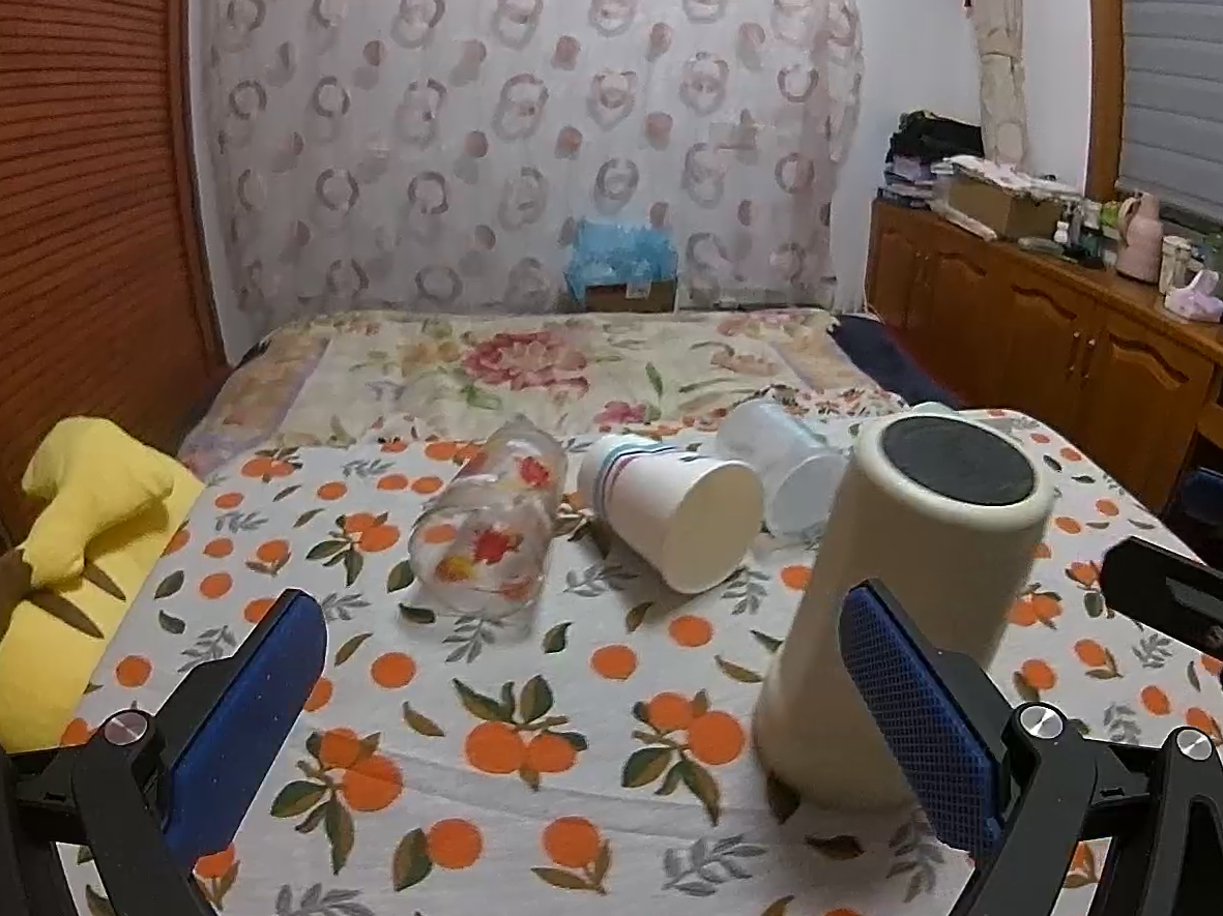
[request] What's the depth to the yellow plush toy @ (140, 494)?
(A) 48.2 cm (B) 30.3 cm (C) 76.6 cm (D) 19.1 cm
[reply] (A)
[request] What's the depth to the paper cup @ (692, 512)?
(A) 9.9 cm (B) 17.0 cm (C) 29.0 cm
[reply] (C)
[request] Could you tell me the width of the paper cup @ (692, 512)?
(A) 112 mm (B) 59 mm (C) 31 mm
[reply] (B)
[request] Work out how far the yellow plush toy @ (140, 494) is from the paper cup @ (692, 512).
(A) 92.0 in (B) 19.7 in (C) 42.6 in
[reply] (B)
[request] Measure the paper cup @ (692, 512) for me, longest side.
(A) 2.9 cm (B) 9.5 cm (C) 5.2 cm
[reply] (B)
